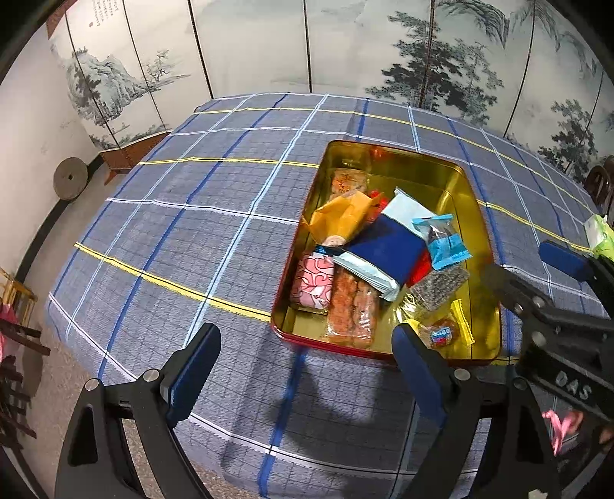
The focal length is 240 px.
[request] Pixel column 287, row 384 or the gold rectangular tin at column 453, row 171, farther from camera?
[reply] The gold rectangular tin at column 453, row 171 is further away.
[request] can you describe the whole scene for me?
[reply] a shiny gold tin full of wrapped snacks sits on a cloth-covered table, with black robot gripper parts reaching in from the bottom and right. behind the table there's a pale backdrop painted with trees and mountains, and bits of wooden furniture show at the left edge.
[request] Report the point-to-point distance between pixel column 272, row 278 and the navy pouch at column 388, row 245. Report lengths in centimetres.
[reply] It's about 11.0cm.
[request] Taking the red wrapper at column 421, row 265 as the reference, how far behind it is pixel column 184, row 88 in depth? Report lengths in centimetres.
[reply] Roughly 69.4cm.
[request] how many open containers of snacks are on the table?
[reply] there's one open container of snacks on the table.
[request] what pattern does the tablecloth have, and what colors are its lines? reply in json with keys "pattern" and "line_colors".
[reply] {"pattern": "plaid", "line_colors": ["blue", "yellow", "white"]}
